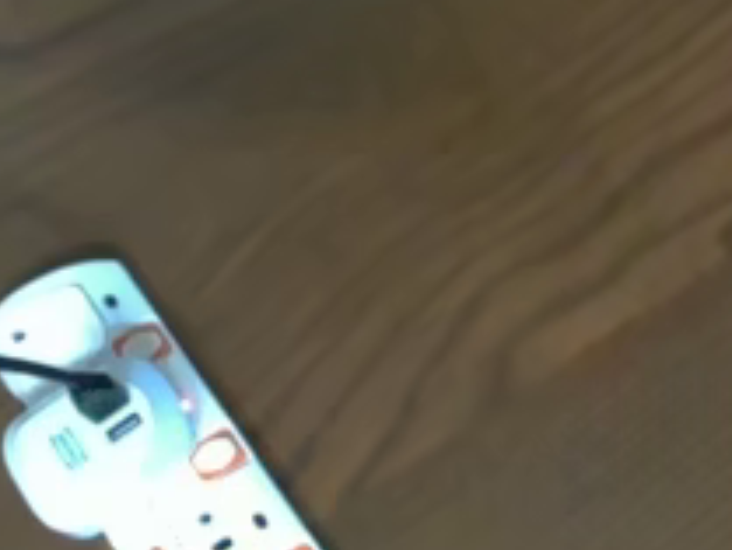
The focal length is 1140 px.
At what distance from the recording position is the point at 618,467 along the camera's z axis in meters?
0.467

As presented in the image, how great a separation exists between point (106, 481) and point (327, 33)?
0.241 m

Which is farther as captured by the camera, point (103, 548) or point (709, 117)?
point (709, 117)

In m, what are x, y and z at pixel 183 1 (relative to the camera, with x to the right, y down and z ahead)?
(-0.087, -0.130, 0.543)

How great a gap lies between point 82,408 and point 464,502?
15.5 centimetres

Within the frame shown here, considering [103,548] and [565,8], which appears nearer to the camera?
[103,548]

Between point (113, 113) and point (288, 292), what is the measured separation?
0.121 metres

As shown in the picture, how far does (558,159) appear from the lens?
51.6cm

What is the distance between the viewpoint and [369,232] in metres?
0.502

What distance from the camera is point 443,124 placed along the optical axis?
521 mm

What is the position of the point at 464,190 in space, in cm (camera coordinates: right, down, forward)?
(3.9, -3.5, 51.0)

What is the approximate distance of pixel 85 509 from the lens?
401 millimetres

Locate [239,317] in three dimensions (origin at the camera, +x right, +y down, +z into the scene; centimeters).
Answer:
(-5.5, 1.8, 48.7)

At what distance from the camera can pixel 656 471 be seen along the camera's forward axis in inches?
18.38

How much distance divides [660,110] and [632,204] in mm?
46

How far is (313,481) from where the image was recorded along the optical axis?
1.516ft

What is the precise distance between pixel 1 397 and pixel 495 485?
0.677 ft

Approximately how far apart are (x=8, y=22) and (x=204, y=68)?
0.102m

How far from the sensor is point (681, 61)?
532 mm

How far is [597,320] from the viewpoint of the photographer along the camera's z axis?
0.489 meters
